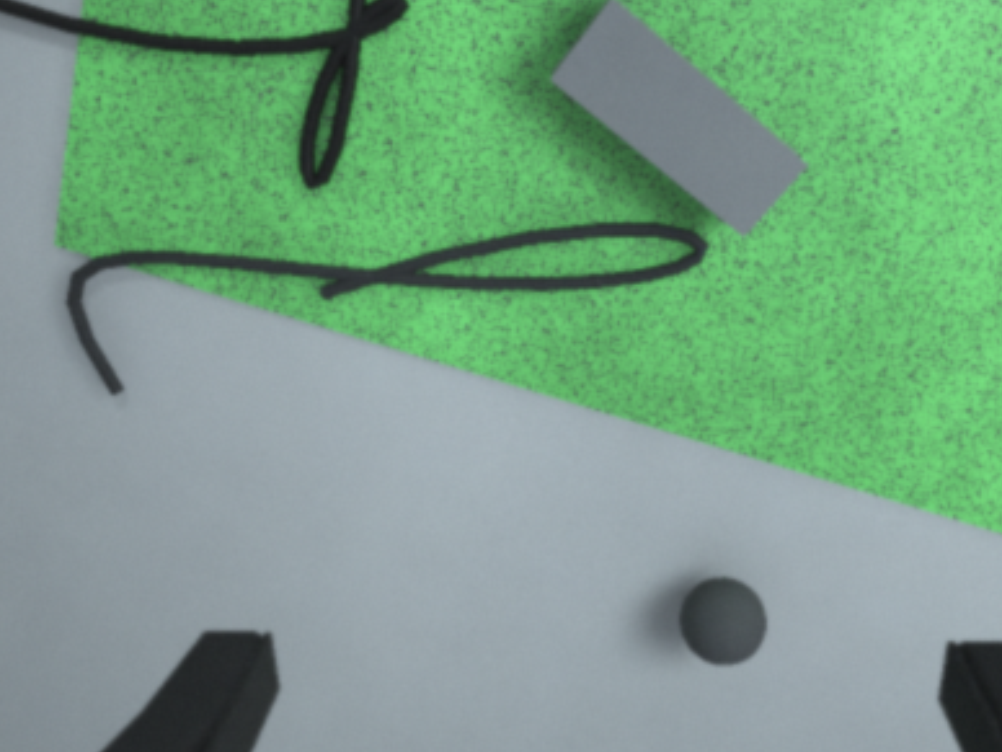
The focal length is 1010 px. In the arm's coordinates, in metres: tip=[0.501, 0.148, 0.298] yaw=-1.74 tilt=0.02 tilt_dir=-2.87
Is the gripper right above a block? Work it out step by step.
Block: at (677, 117)
Where the gripper would land: (600, 200)
Gap right in the image ~ 0.027 m
Gap up in the image ~ 0.037 m
Image right, in the arm's axes = (cos(yaw), sin(yaw)) = (cos(-1.74), sin(-1.74)) = (-0.168, -0.986)
Image up, in the arm's axes = (-sin(yaw), cos(yaw)) = (0.986, -0.168)
Move = gap right * image right + gap up * image up = 0.027 * (-0.168, -0.986) + 0.037 * (0.986, -0.168) = (0.032, -0.033) m
Target = tip + move = (0.501, 0.148) + (0.032, -0.033) = (0.533, 0.115) m
Length of the move = sqrt(0.032**2 + (-0.033)**2) = 0.046 m
Lined up (within 0.02 m)? 0.046 >= 0.02, so no
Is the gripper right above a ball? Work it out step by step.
Ball: at (724, 621)
Where the gripper would land: (600, 200)
Gap right in the image ~ 0.055 m
Gap up in the image ~ -0.180 m
Image right, in the arm's axes = (cos(yaw), sin(yaw)) = (cos(-1.74), sin(-1.74)) = (-0.168, -0.986)
Image up, in the arm's axes = (-sin(yaw), cos(yaw)) = (0.986, -0.168)
Move = gap right * image right + gap up * image up = 0.055 * (-0.168, -0.986) + (-0.180) * (0.986, -0.168) = (-0.187, -0.024) m
Target = tip + move = (0.501, 0.148) + (-0.187, -0.024) = (0.314, 0.124) m
Length of the move = sqrt((-0.187)**2 + (-0.024)**2) = 0.189 m
Lined up (within 0.02 m)? 0.189 >= 0.02, so no
